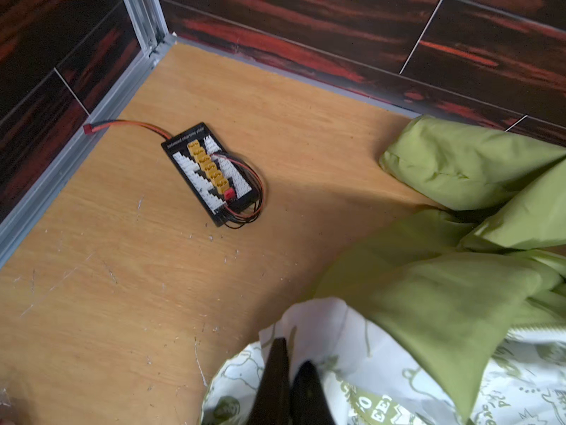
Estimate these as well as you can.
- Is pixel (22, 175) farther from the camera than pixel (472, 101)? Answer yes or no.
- No
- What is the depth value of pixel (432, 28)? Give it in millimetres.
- Around 340 millimeters
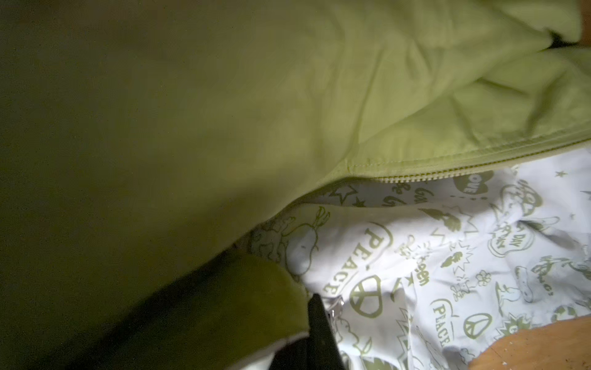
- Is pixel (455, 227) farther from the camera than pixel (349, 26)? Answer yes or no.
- Yes
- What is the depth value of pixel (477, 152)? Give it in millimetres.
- Around 115 millimeters
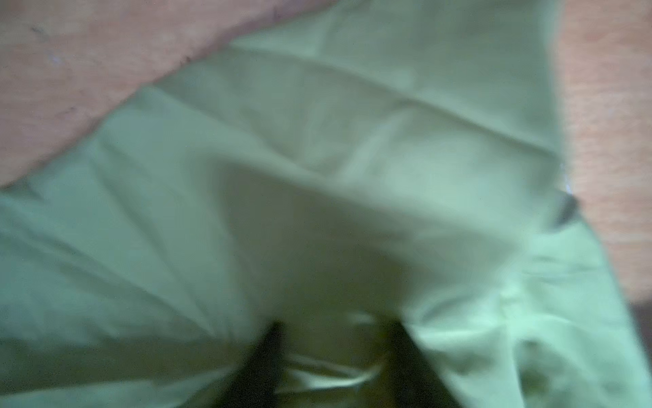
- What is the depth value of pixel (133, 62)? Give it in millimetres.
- Around 91 millimeters
